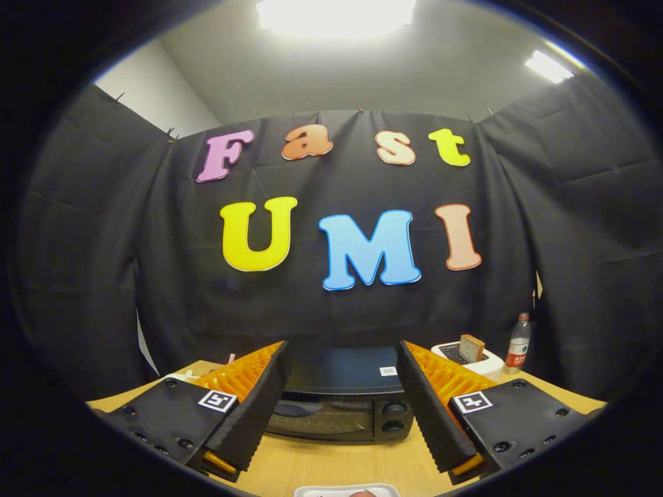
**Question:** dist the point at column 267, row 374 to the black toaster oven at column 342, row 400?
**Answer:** 27.2cm

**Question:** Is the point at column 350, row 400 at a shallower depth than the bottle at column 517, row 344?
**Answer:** yes

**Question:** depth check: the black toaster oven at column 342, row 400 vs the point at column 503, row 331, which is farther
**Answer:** the point at column 503, row 331

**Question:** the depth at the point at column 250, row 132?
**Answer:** 108.0cm

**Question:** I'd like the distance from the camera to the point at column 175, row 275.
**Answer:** 86.3cm

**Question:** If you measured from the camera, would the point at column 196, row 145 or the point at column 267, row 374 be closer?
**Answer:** the point at column 267, row 374

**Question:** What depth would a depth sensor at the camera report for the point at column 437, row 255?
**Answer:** 79.2cm

